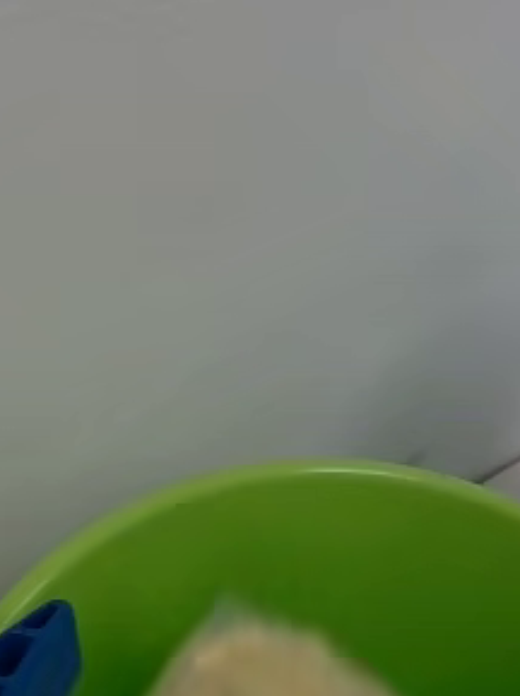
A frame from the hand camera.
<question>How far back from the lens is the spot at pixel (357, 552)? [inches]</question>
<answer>Relative to the camera, the spot at pixel (357, 552) sits at a depth of 9.2 inches.</answer>
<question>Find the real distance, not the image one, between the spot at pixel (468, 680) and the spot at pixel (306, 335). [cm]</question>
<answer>The direct distance between the spot at pixel (468, 680) and the spot at pixel (306, 335) works out to 14.3 centimeters.</answer>
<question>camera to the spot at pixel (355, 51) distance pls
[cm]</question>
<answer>The camera is separated from the spot at pixel (355, 51) by 27.5 centimeters.</answer>
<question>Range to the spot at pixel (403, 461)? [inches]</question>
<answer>In camera coordinates, the spot at pixel (403, 461) has a depth of 18.2 inches.</answer>
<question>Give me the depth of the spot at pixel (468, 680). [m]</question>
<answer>Looking through the camera, the spot at pixel (468, 680) is about 0.243 meters away.</answer>
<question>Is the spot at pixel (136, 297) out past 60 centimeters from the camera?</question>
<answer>No</answer>
